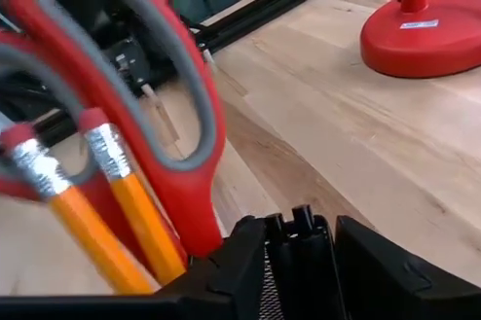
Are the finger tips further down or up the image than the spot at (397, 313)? up
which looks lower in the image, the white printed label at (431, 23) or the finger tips the finger tips
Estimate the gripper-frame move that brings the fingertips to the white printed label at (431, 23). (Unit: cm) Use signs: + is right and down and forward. 14.4, -8.7, 24.2
